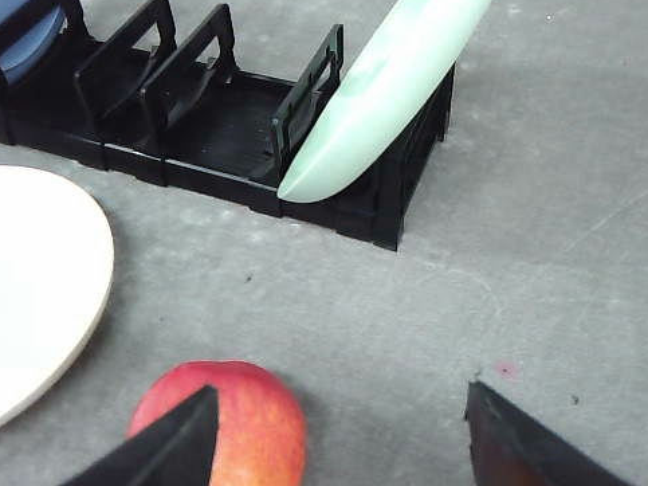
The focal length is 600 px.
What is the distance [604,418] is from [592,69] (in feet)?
0.95

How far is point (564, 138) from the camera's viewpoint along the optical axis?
42.9 cm

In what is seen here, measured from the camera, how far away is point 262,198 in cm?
39.6

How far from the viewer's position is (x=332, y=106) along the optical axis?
1.381 feet

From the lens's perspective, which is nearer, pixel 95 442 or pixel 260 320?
pixel 95 442

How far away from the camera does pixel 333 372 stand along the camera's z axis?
330 mm

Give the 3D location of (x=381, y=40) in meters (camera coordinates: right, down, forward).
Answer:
(0.040, -0.140, 0.424)

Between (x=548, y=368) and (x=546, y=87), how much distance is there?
239mm

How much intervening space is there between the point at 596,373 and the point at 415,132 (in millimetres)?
162

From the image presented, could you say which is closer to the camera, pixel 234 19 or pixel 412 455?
pixel 412 455

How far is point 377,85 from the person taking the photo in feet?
0.85

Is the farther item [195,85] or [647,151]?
[195,85]

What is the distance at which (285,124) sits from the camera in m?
0.36

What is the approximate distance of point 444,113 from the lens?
1.389ft

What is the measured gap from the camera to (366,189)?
37.1 centimetres

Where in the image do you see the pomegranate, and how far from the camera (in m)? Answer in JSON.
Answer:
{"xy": [238, 454], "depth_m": 0.236}

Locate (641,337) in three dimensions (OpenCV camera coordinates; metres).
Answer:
(0.175, 0.052, 0.329)

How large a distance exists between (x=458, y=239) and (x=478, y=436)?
276 millimetres
